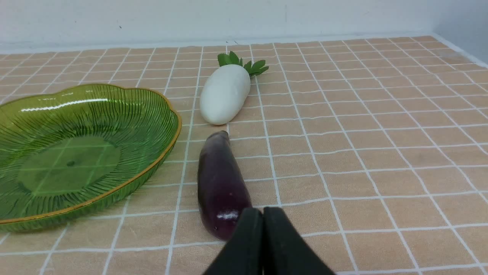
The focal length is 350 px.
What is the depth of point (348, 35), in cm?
73.1
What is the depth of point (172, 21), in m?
0.685
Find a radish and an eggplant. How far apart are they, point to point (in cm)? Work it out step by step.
Radish: at (226, 90), depth ≈ 44.1 cm
Eggplant: at (224, 199), depth ≈ 27.8 cm
Offset across the image ≈ 11.3 cm
Depth offset = 44.1 - 27.8 = 16.3 cm
Distance = √(offset across the image² + depth offset²) = √(11.3² + 16.3²) = 19.8 cm
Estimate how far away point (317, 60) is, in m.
0.631
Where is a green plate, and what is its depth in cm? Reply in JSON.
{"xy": [89, 136], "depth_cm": 42.5}
